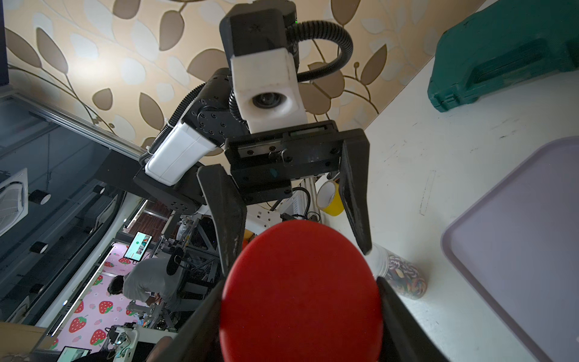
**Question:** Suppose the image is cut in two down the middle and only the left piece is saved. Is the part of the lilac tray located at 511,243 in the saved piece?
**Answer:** No

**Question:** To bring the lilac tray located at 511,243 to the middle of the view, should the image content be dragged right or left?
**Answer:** Left

